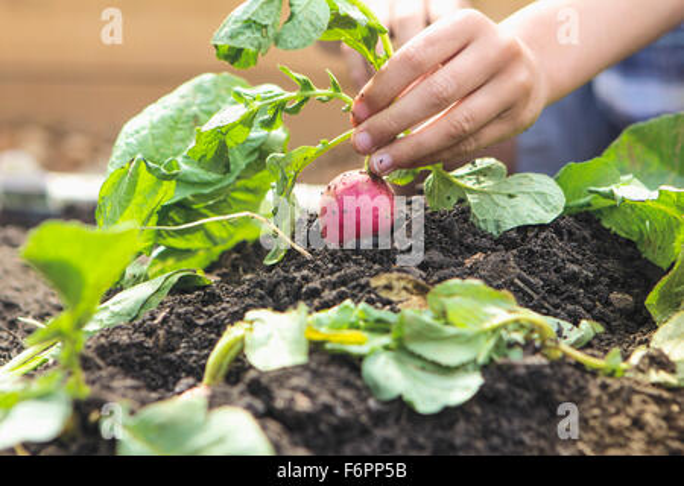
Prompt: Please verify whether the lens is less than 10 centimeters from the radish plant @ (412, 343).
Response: Nope.

